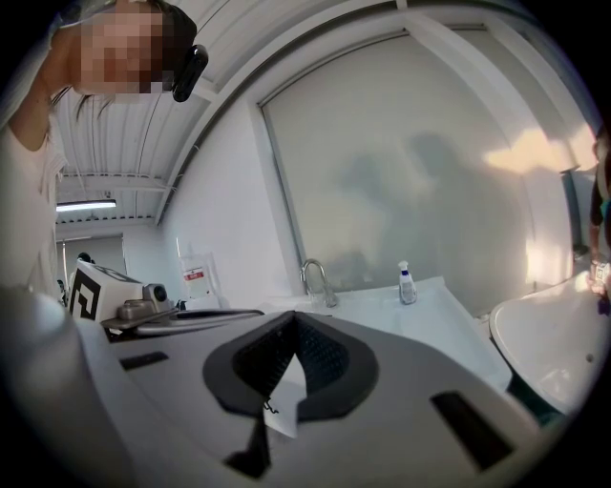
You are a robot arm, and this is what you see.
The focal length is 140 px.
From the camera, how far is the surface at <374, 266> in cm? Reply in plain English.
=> I'd say 67.5 centimetres.
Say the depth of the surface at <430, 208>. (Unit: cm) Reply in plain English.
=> 52.1 centimetres from the camera.
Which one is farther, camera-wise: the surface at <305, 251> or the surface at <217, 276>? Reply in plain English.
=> The surface at <217, 276>, I'd say.
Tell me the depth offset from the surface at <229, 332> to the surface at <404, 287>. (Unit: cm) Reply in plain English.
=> It's 36.1 centimetres deeper.
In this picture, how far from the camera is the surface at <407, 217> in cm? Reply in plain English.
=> It's about 58.1 centimetres away.
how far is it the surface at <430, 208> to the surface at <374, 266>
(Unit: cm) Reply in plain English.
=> Somewhere around 38.4 centimetres.
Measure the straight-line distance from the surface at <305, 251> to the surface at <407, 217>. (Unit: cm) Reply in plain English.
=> It comes to 57.8 centimetres.
